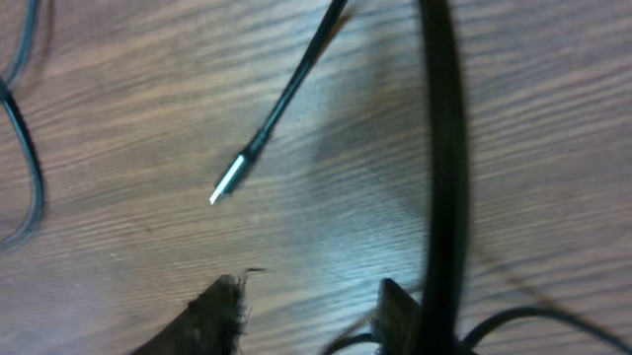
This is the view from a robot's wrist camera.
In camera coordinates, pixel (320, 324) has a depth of 194 mm.
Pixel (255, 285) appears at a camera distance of 192 mm.
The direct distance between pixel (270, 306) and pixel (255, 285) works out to 17 mm.
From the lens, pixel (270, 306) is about 196 mm away.
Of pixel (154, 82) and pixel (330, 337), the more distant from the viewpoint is pixel (330, 337).
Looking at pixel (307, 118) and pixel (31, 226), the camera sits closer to pixel (307, 118).
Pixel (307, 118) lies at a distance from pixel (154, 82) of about 80 mm.
